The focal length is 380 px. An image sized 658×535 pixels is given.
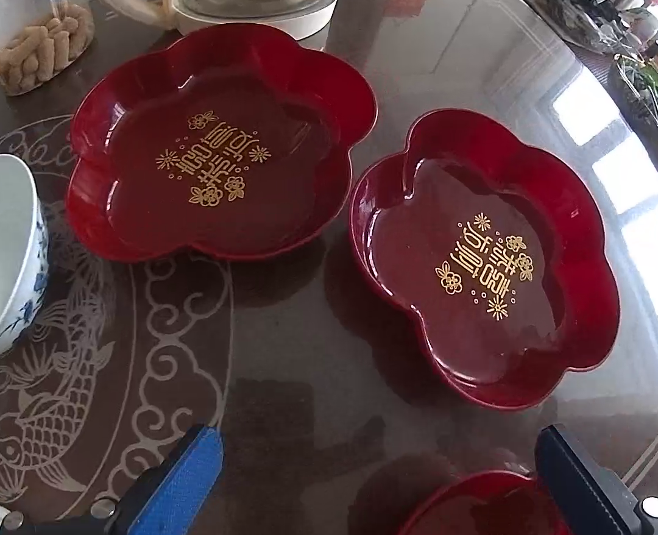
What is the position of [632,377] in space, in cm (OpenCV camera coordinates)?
(23.8, 7.9, 21.5)

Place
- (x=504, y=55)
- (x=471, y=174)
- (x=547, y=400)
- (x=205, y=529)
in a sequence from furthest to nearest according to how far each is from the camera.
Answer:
(x=504, y=55) > (x=471, y=174) > (x=547, y=400) > (x=205, y=529)

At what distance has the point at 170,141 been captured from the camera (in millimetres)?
213

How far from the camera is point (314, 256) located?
207mm

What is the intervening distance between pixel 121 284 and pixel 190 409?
7.8cm

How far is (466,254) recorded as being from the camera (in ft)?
0.708

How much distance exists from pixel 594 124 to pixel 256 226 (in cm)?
37.1

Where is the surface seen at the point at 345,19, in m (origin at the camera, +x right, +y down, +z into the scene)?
(0.007, -0.233, 0.294)

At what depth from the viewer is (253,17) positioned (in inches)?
9.31

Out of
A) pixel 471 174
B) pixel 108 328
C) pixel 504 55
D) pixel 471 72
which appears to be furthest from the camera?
pixel 504 55

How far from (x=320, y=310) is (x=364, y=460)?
82 millimetres

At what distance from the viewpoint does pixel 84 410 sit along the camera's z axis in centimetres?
15.9

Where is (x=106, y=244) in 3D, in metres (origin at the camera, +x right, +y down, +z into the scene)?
(-0.109, -0.015, 0.161)

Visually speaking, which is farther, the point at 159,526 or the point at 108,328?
the point at 108,328

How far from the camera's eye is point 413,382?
0.624 feet

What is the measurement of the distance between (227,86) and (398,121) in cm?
12.2

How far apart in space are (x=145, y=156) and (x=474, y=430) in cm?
25.5

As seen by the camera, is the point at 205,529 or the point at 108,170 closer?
the point at 205,529

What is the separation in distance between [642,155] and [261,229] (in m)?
0.445

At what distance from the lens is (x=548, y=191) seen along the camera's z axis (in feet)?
0.733

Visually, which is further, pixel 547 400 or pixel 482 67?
pixel 482 67

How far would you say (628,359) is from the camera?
0.219m

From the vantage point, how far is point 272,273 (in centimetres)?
20.0
